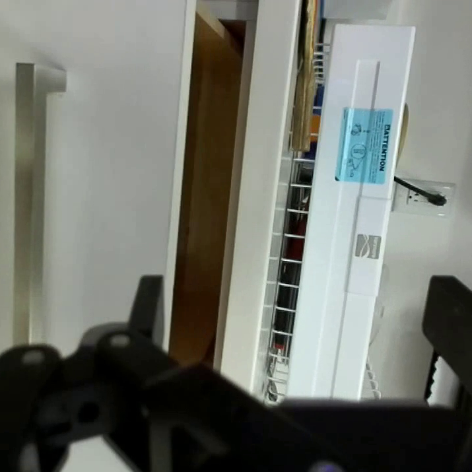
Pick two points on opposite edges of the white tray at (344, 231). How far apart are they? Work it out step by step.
Real size ≈ 10.2 cm
Edge pixels: (310, 206), (390, 217)
Size in the image = sqrt((390 - 310)^2 + (217 - 206)^2) = 81 px
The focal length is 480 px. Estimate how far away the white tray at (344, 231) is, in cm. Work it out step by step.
Depth = focal length * real size / size in the image = 480 * 10.2 / 81 = 60.4 cm
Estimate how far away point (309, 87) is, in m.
0.557
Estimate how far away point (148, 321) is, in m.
0.127
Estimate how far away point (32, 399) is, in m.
0.094
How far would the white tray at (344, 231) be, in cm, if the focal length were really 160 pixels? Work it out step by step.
Depth = focal length * real size / size in the image = 160 * 10.2 / 81 = 20.1 cm
